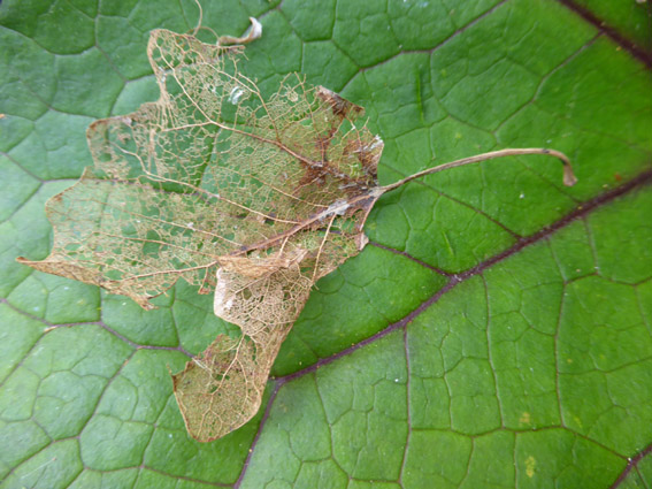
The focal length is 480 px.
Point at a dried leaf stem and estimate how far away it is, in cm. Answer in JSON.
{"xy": [489, 157], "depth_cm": 9.9}
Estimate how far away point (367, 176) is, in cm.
10.2
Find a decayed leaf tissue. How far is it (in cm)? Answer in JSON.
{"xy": [221, 209], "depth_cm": 10.1}
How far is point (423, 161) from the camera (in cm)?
10.4
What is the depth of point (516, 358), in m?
0.10
